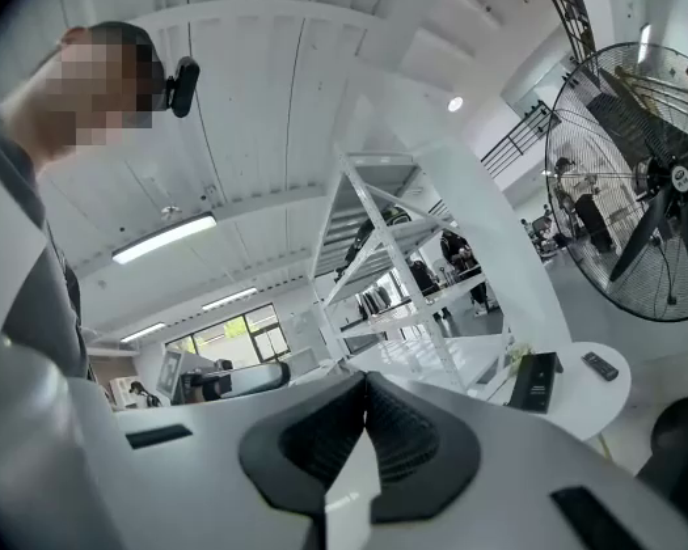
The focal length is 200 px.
Tell me how far into the scene point (x=215, y=252) sits, measured from the camera. Use feet. A rough figure will do. Don't use digits. Ten feet
the camera and point (x=507, y=286) less than 1 foot apart? (yes/no) No
What's the z-distance of point (x=451, y=311) from the camera? Use feet. A rough figure will do. Don't use digits. Twelve feet
Say the depth of point (x=323, y=111). Use feet. A rough figure will do. Don't use digits. Five feet
